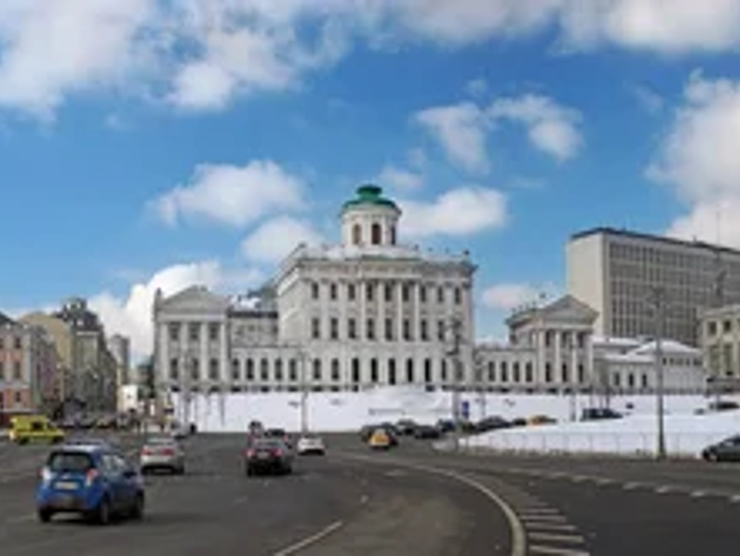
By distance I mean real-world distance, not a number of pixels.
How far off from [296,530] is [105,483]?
3.59 m

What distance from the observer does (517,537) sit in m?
24.2

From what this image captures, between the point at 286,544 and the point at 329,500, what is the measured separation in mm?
13861

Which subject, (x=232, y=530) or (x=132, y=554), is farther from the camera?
(x=232, y=530)

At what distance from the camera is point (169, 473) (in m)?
56.7

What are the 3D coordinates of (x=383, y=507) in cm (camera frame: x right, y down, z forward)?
(26, 460, 3373)

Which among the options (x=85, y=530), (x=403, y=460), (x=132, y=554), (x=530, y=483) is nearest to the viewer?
(x=132, y=554)

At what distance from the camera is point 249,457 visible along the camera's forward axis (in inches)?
2152

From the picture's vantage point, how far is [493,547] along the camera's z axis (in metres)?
22.5

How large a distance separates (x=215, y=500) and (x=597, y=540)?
14.8 meters

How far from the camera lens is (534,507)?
109 feet

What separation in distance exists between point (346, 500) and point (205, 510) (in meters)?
5.17

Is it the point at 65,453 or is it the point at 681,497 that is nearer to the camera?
the point at 65,453

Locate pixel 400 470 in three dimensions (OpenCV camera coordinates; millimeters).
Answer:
(1033, 6672, 58309)

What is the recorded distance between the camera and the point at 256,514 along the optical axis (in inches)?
1224

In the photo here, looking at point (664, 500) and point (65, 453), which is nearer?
point (65, 453)

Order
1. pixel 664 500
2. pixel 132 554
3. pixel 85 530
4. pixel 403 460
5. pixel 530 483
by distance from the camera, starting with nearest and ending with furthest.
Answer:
pixel 132 554 < pixel 85 530 < pixel 664 500 < pixel 530 483 < pixel 403 460

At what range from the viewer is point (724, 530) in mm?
25236

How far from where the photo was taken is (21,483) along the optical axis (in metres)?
48.1

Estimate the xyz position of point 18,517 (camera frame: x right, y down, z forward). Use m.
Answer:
(-6.32, 4.31, 29.98)

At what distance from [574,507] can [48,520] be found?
10.6m

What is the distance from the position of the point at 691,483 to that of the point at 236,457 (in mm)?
37959

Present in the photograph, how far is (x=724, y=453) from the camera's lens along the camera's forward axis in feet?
238
